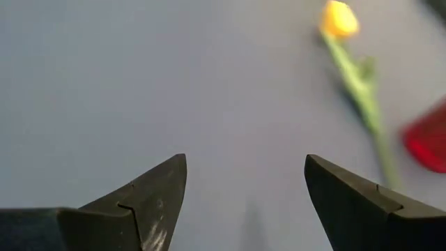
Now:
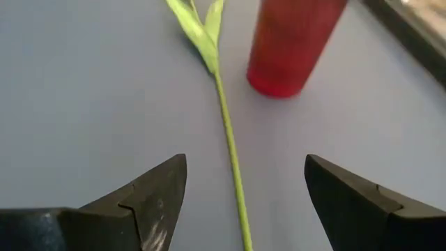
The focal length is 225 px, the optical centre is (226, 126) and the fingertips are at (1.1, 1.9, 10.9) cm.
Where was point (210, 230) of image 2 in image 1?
out of view
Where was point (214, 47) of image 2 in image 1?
[374, 106]
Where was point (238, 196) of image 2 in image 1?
out of view
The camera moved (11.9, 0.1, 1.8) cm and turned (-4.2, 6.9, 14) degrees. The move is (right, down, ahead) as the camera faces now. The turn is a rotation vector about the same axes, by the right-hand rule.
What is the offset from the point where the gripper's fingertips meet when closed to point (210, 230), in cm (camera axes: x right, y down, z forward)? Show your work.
Match in image 1: out of view, so can't triangulate
Depth by eye ≈ 13.7 cm
Right of the camera = (x - centre x) · depth / focal length = (210 - 226) · 13.7 / 225 = -1.0 cm
Down from the camera = (y - centre y) · depth / focal length = (230 - 126) · 13.7 / 225 = 6.3 cm
From the fingertips = (right, down, depth) - fingertips = (-1.0, 6.3, 13.7) - (1.1, 1.9, 10.9) = (-2.1, 4.4, 2.8) cm
Would the fingertips close on that exact spot? no
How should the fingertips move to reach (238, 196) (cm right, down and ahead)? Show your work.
Match in image 1: out of view, so can't triangulate
Depth by eye ≈ 14.8 cm
Right of the camera = (x - centre x) · depth / focal length = (238 - 226) · 14.8 / 225 = 0.8 cm
Down from the camera = (y - centre y) · depth / focal length = (196 - 126) · 14.8 / 225 = 4.6 cm
From the fingertips = (right, down, depth) - fingertips = (0.8, 4.6, 14.8) - (1.1, 1.9, 10.9) = (-0.3, 2.7, 3.9) cm
Would the fingertips close on that exact spot? no
